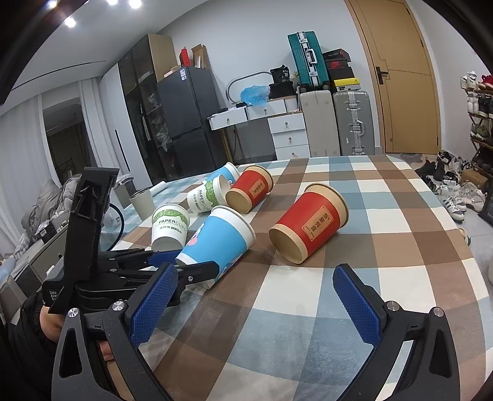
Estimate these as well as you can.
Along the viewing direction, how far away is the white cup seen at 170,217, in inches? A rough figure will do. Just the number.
12
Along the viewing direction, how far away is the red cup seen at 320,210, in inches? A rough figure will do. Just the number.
8
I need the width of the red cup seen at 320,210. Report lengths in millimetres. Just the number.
59
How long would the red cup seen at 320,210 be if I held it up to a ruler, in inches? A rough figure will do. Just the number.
4
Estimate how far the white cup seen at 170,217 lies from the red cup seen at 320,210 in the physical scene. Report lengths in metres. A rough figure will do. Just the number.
0.23
